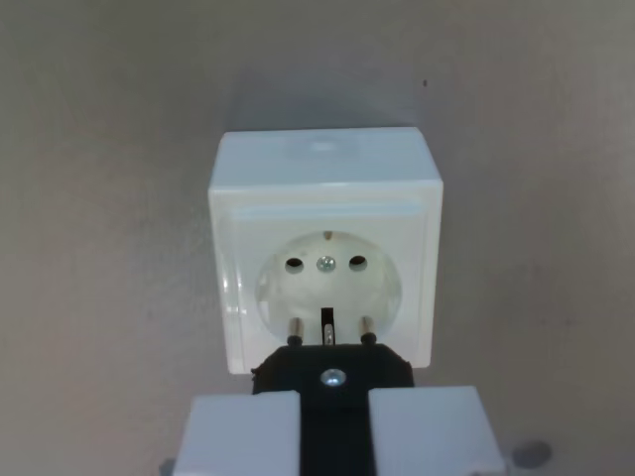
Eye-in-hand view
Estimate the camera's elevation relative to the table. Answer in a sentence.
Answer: The lens's height over the table is 190 mm.
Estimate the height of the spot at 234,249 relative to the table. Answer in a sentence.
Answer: The spot at 234,249 is 49 mm above the table.
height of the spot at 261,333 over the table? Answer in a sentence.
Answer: Relative to the table, the height of the spot at 261,333 is 50 mm.
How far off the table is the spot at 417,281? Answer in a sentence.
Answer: Measured up from the table, the spot at 417,281 is at 50 mm.
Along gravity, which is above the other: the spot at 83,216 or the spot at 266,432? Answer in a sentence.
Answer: Of the spot at 83,216 and the spot at 266,432, the spot at 266,432 is higher.
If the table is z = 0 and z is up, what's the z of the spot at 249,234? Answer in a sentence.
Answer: Relative to the table, the height of the spot at 249,234 is 50 mm.
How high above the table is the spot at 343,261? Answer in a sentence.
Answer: Relative to the table, the height of the spot at 343,261 is 35 mm.
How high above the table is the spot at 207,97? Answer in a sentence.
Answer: Relative to the table, the height of the spot at 207,97 is 0 mm.
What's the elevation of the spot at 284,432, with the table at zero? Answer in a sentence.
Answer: Measured up from the table, the spot at 284,432 is at 116 mm.
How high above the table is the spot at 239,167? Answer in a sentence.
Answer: Measured up from the table, the spot at 239,167 is at 34 mm.
